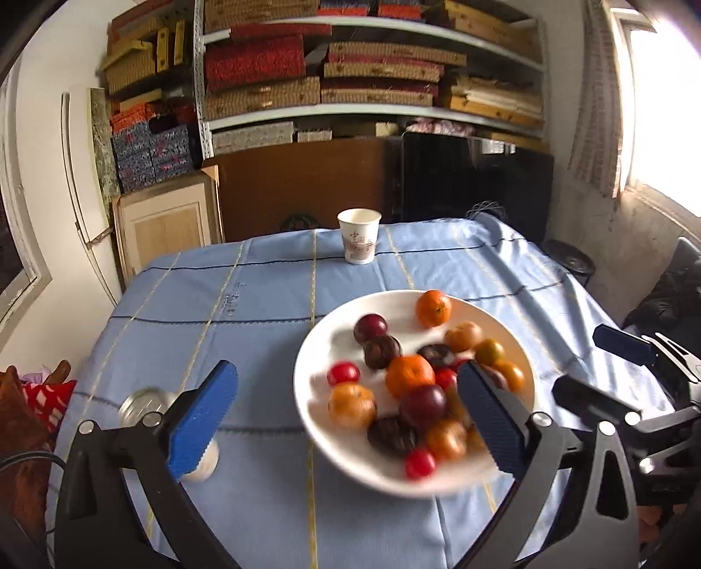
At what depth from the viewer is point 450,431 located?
18.8 centimetres

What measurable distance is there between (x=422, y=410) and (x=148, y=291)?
505 mm

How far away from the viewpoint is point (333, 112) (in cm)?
102.6

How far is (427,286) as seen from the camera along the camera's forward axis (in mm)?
422

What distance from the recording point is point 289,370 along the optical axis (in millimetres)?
294

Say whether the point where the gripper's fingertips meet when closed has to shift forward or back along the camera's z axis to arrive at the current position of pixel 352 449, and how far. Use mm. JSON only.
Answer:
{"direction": "forward", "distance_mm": 70}

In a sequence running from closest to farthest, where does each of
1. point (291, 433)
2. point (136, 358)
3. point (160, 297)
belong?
point (291, 433)
point (136, 358)
point (160, 297)

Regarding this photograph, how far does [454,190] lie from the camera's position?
3.817 ft

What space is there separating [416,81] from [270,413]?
4.626ft

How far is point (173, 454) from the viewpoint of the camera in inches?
2.15

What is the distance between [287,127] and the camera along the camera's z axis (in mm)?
1075

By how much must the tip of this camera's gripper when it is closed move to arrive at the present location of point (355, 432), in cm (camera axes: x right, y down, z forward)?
(0.8, 9.6, 8.9)

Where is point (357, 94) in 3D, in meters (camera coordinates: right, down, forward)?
(0.049, -0.875, 0.985)

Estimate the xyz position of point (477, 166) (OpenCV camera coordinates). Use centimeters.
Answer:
(63.6, -59.8, 110.7)

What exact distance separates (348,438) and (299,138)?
1.255 m

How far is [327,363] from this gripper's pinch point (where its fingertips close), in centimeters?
16.3

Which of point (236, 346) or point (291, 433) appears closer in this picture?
point (291, 433)

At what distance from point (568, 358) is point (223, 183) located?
1.356m

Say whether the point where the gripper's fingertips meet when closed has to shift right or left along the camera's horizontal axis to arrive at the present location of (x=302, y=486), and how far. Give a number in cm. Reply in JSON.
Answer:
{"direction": "left", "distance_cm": 3.8}

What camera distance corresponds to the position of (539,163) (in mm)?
1095

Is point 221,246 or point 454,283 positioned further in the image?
point 221,246

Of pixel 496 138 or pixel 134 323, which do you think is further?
pixel 496 138

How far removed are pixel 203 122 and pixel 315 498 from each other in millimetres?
1376

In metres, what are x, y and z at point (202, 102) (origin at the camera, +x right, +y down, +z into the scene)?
(-0.662, -0.854, 0.881)

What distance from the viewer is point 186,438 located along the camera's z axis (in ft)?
0.208

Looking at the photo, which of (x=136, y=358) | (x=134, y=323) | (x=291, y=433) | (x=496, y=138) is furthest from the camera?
(x=496, y=138)

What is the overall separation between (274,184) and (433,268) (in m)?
0.952
